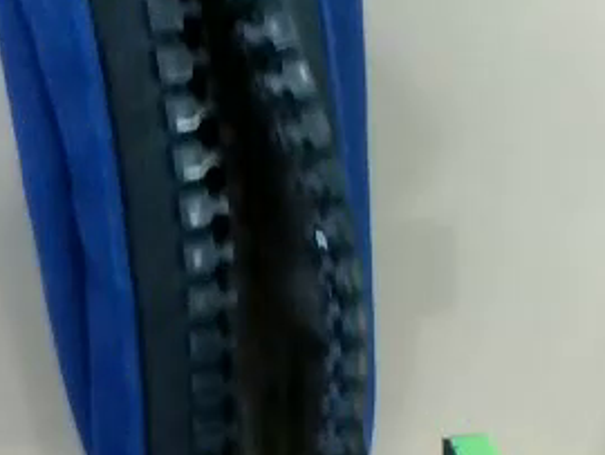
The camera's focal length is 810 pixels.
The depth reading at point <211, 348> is 13.7 cm.
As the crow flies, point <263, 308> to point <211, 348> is 1.1 cm.
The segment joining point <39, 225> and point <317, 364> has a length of 5.9 cm.
